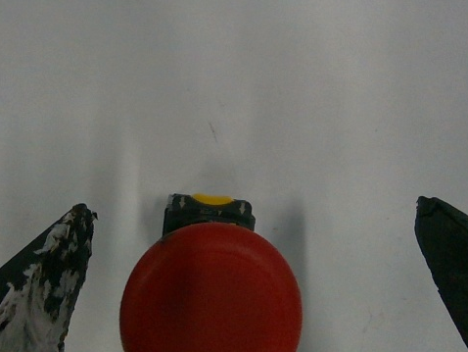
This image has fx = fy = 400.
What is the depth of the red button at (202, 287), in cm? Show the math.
Actual span ~ 3.9 cm
Opposite edges: (125, 287), (298, 287)
Span in the image = 298 - 125 = 173 px
Depth = focal length * actual span / span in the image = 400 * 3.9 / 173 = 9.0 cm
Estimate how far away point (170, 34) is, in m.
0.159
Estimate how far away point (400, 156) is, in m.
0.157
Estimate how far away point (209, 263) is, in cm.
8.2
